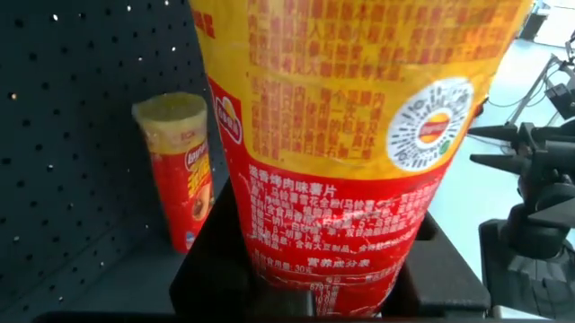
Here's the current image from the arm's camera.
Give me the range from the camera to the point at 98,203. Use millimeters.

324 mm.

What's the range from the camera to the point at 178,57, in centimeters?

36.8 cm.

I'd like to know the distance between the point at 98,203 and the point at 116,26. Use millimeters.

187 mm.

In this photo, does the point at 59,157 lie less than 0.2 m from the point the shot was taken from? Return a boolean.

False

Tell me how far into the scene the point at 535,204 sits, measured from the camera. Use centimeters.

39.7 cm.

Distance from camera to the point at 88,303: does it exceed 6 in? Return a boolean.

True

